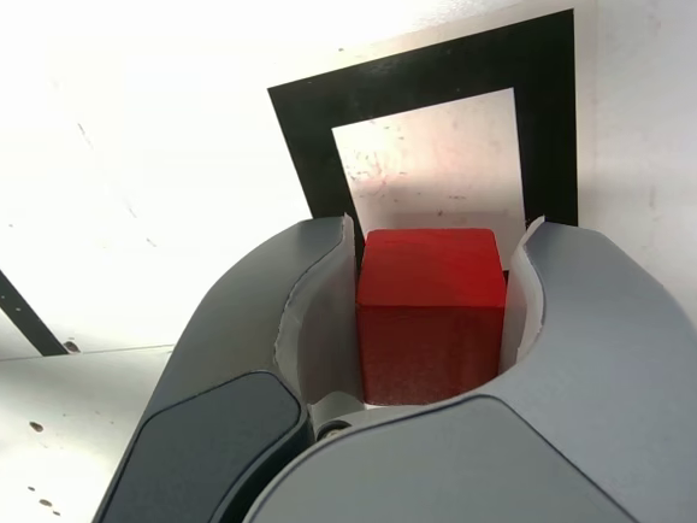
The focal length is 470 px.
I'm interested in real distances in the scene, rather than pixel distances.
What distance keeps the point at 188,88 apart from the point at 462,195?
0.106 metres

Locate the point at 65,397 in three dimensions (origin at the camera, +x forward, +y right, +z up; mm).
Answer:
(293, -177, -85)

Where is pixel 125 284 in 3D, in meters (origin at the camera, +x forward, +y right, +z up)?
(0.228, -0.108, -0.011)

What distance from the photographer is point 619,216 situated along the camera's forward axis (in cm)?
16.7

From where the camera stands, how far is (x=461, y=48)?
14.5cm

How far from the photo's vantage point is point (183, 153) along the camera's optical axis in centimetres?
18.2

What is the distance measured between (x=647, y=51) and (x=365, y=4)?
85 mm

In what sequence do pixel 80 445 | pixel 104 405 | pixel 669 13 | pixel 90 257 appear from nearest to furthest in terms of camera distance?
pixel 669 13 < pixel 90 257 < pixel 104 405 < pixel 80 445

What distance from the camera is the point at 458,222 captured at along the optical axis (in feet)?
0.588

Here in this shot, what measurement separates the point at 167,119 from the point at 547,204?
0.143 m

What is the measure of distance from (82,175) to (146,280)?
55mm

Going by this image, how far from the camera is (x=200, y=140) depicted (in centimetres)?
17.8

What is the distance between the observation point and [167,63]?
163 mm

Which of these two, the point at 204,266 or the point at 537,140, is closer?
the point at 537,140

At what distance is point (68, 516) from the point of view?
398mm

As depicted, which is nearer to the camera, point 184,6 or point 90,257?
point 184,6

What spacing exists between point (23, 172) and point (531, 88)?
0.204 metres

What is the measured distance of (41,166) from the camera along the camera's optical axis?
0.197 meters

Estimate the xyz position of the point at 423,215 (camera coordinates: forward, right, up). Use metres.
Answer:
(0.180, 0.029, 0.018)

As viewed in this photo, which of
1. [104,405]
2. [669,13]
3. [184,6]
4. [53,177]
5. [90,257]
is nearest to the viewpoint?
[669,13]

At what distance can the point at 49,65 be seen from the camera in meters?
0.171

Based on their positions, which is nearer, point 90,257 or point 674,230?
point 674,230
